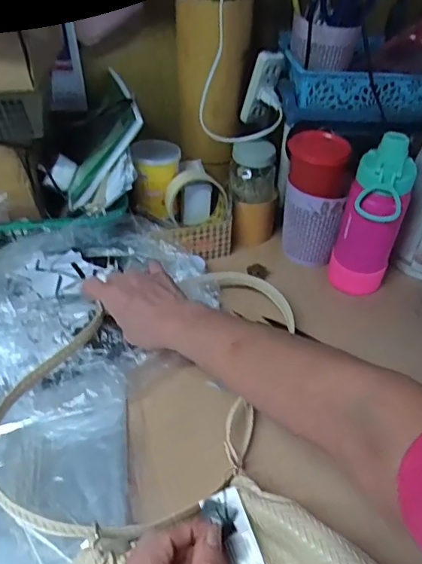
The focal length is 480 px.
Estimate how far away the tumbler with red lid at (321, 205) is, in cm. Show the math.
Edges: (319, 129), (311, 266)
Physical size ≈ 18.6 cm
Size in the image = √((319 − 311)² + (266 − 129)²) = 137 px
Depth = focal length × physical size ÷ size in the image = 480 × 18.6 ÷ 137 = 65.2 cm
